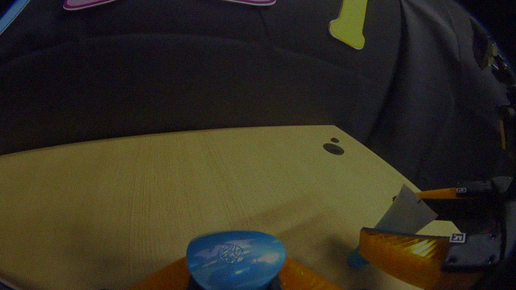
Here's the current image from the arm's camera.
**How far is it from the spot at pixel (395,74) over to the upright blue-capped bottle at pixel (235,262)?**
About 80.3 centimetres

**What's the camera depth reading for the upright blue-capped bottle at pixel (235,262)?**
About 8.4 centimetres

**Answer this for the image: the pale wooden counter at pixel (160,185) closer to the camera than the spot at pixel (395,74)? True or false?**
True

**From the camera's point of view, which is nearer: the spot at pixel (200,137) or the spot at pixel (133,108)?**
The spot at pixel (133,108)

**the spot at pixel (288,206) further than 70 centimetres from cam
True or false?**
False

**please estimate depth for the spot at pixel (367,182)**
About 39.8 centimetres

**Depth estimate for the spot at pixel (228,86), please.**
About 40.4 centimetres

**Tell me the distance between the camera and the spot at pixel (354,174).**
About 41.7 centimetres

